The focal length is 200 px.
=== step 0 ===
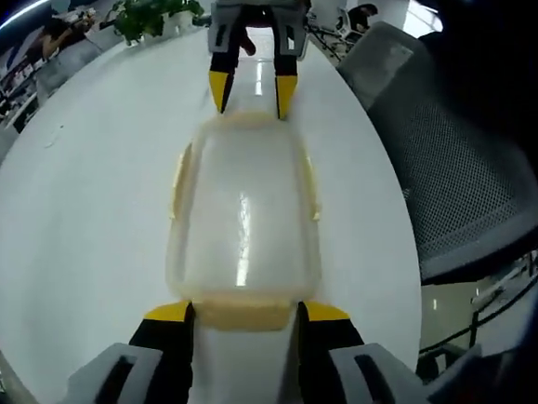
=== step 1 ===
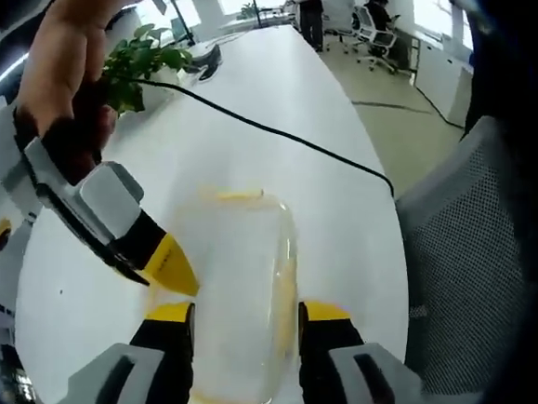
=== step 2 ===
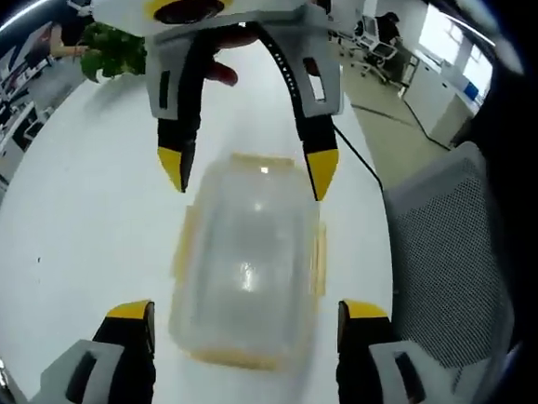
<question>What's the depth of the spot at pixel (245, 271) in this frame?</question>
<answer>Somewhere near 0.204 m.</answer>
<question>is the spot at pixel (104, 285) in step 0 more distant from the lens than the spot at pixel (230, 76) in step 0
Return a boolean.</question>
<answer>False</answer>
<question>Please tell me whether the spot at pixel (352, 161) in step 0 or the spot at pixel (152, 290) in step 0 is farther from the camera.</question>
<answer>The spot at pixel (352, 161) in step 0, I'd say.</answer>
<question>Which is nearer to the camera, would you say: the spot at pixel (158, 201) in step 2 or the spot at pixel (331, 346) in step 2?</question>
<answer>The closer one is the spot at pixel (331, 346) in step 2.</answer>
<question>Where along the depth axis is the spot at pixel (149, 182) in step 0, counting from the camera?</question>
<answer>0.162 m or so.</answer>
